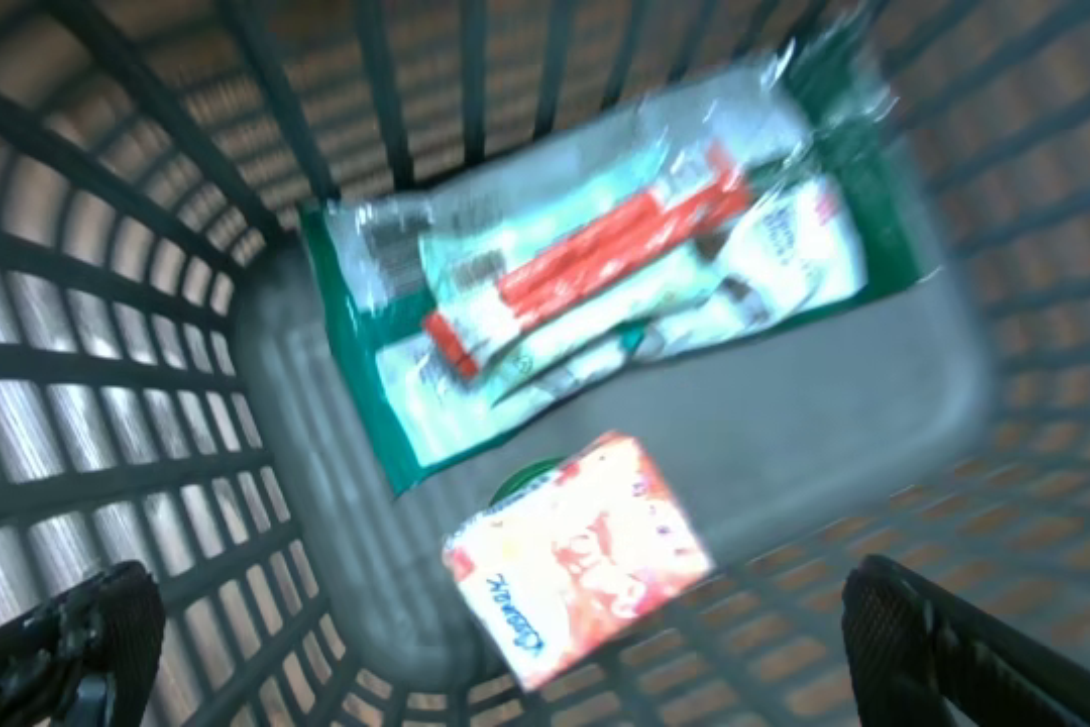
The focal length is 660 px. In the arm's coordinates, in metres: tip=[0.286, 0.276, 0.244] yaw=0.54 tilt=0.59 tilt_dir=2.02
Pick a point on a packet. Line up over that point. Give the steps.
Packet: at (576, 556)
Where the gripper would land: (479, 518)
Error right in the picture ≈ 0.031 m
Error up in the picture ≈ -0.011 m
Picture right, in the arm's axes = (cos(yaw), sin(yaw)) = (cos(0.54), sin(0.54)) = (0.858, 0.514)
Picture up, in the arm's axes = (-sin(yaw), cos(yaw)) = (-0.514, 0.858)
Move = error right × picture right + error up × picture up = 0.031 × (0.858, 0.514) + (-0.011) × (-0.514, 0.858) = (0.032, 0.006) m
Target = tip + move = (0.286, 0.276) + (0.032, 0.006) = (0.318, 0.282) m
Distance to move = √(0.032² + 0.006²) = 0.033 m
Already lined up (within 0.02 m)? 0.033 ≥ 0.02, so no
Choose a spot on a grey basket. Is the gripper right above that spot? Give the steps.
Grey basket: at (105, 410)
Where the gripper would land: (479, 518)
Error right in the picture ≈ -0.112 m
Error up in the picture ≈ 0.032 m
Picture right, in the arm's axes = (cos(yaw), sin(yaw)) = (cos(0.54), sin(0.54)) = (0.858, 0.514)
Picture up, in the arm's axes = (-sin(yaw), cos(yaw)) = (-0.514, 0.858)
Move = error right × picture right + error up × picture up = -0.112 × (0.858, 0.514) + 0.032 × (-0.514, 0.858) = (-0.113, -0.030) m
Target = tip + move = (0.286, 0.276) + (-0.113, -0.030) = (0.173, 0.246) m
Distance to move = √((-0.113)² + (-0.030)²) = 0.117 m
Lined up (within 0.02 m)? 0.117 ≥ 0.02, so no
